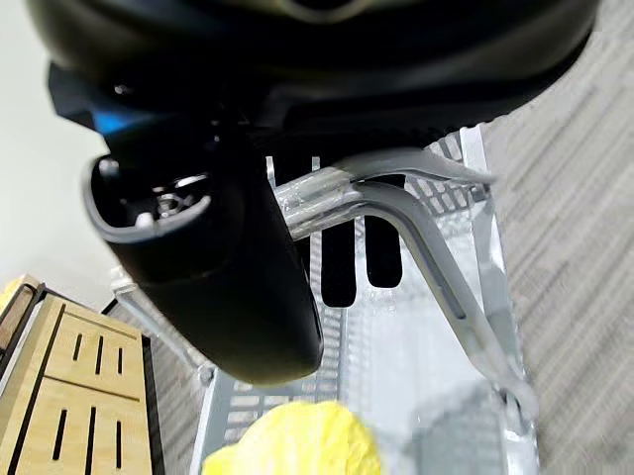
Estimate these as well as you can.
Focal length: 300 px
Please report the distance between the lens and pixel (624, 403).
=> about 19.2 in
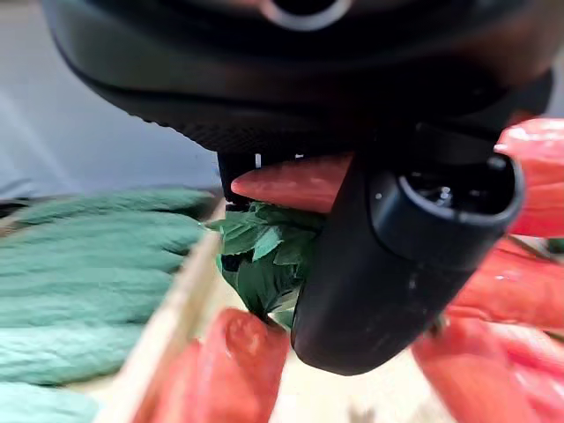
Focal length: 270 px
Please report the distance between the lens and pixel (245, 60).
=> about 1.7 in
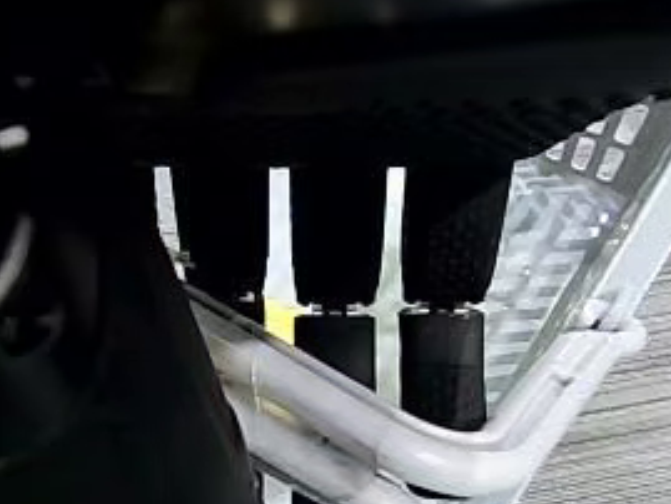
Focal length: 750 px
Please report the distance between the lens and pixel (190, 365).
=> about 2.6 in
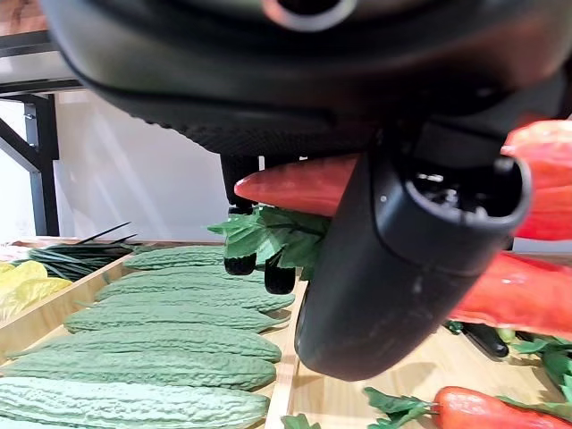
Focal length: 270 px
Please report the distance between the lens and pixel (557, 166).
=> about 3.2 in
